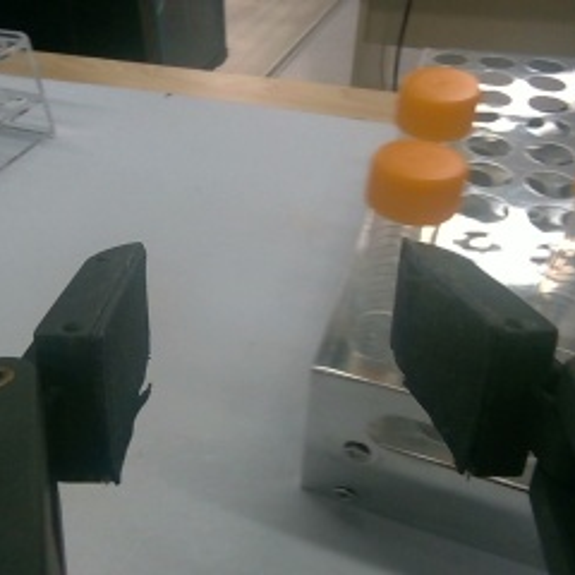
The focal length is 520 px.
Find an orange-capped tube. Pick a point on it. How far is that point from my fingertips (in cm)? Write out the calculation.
Where the fingertips would meet: pixel (275, 327), depth ≈ 11.2 cm
Orange-capped tube: pixel (437, 97), depth ≈ 13.1 cm
Ahead = object depth − fingertip depth = 13.1 − 11.2 = 1.9 cm
Right of the fingertips ≈ 4.2 cm
Down from the fingertips ≈ -5.7 cm
Distance = √(ahead² + right² + down²) = √(1.9² + 4.2² + (-5.7)²) = 7.3 cm
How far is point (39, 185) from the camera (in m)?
0.34
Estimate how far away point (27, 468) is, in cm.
5.6
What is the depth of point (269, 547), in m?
0.18
